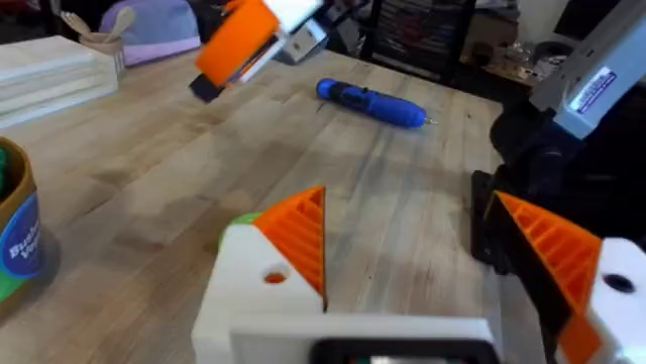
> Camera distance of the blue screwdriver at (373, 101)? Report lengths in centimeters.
66.5 cm
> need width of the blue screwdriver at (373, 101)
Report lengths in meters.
0.047 m
